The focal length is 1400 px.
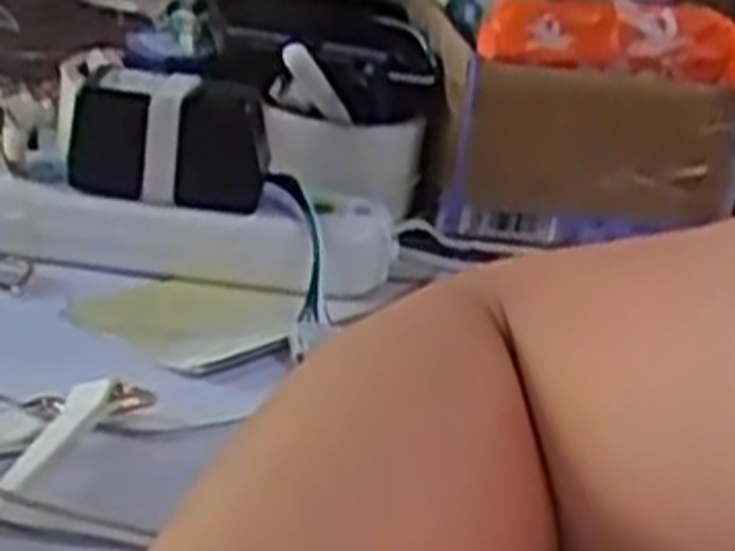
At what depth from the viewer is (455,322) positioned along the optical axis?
366 mm

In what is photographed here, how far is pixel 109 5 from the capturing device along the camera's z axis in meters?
0.993

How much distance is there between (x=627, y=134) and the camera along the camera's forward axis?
642mm

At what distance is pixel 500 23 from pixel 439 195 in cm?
8.3

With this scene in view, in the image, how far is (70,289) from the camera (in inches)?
21.55

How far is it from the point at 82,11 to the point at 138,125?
1.606 ft

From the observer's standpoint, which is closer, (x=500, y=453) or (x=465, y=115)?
(x=500, y=453)

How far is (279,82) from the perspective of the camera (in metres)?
0.617

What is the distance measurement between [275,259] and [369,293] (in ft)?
0.136

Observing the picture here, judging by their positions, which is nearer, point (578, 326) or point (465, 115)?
point (578, 326)

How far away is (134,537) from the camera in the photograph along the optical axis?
394 millimetres

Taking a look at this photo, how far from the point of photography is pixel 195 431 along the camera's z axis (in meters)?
0.459

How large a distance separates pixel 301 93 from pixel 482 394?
0.293 m

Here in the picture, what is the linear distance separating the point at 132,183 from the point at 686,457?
0.283 m

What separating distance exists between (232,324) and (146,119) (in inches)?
3.35

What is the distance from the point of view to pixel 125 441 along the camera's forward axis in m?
0.442

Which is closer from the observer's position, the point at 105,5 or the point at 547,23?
the point at 547,23

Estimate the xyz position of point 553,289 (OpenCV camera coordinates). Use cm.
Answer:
(5.0, 0.4, 37.1)

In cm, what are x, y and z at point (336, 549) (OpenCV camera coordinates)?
(-0.7, 5.8, 29.4)

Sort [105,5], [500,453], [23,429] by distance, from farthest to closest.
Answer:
[105,5]
[23,429]
[500,453]

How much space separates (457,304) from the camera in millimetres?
373

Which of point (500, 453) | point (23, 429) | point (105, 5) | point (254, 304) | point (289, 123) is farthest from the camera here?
point (105, 5)

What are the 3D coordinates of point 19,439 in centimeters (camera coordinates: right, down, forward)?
(-10.6, 5.0, 42.6)
